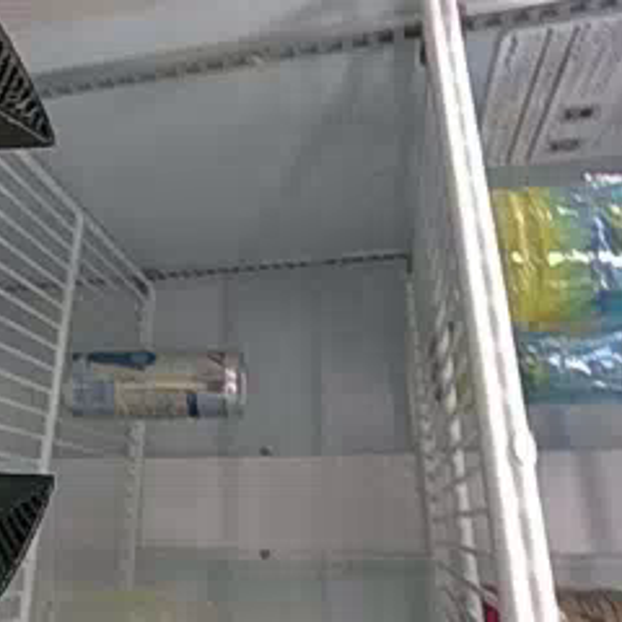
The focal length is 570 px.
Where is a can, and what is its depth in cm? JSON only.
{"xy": [128, 382], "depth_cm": 41.4}
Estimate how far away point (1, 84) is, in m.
0.142
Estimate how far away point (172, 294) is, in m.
0.628
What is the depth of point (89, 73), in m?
0.340
